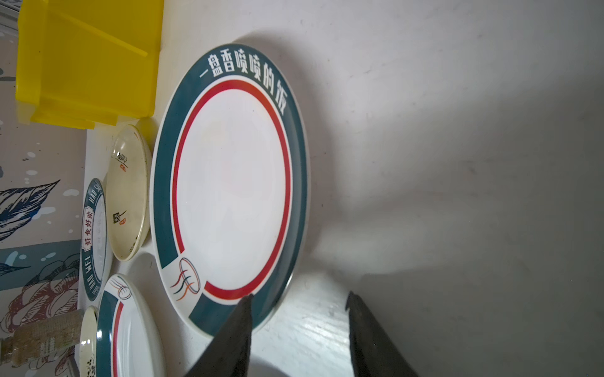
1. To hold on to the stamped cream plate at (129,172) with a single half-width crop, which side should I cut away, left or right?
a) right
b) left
a)
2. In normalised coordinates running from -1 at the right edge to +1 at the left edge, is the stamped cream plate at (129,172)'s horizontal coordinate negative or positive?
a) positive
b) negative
a)
